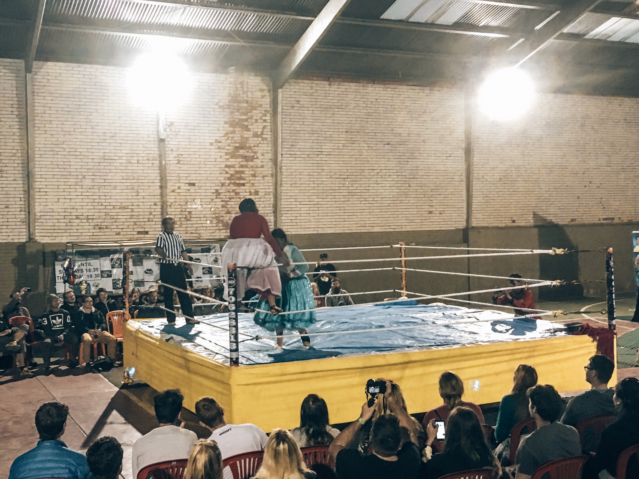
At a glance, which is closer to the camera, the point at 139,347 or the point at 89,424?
the point at 89,424

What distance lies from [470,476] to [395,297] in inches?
416

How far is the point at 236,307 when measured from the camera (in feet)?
14.8

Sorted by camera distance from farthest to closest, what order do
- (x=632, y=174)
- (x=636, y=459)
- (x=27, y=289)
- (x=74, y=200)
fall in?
(x=632, y=174) > (x=74, y=200) > (x=27, y=289) > (x=636, y=459)

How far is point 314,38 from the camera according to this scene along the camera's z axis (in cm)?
1105

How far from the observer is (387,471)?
2570 mm

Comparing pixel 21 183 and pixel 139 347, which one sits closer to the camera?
pixel 139 347

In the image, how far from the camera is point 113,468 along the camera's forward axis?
8.85 ft

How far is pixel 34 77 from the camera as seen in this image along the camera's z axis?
10.8m

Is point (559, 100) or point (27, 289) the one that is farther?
point (559, 100)

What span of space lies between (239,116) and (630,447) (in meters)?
10.6

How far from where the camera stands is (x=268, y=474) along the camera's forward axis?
8.32ft

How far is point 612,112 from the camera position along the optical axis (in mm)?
15562

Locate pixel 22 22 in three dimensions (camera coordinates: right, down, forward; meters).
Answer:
(-5.21, -3.82, 9.93)

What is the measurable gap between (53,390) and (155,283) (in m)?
3.89

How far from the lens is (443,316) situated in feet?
24.3

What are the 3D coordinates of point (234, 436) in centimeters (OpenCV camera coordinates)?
(-48, 112, 320)

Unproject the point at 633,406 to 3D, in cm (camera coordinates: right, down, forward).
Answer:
(167, 89, 301)

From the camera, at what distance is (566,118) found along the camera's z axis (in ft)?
49.3

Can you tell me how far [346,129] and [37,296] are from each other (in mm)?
7357

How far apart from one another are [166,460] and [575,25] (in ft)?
43.1

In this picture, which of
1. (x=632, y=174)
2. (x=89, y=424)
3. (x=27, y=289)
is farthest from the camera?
(x=632, y=174)

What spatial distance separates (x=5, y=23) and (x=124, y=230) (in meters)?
4.19
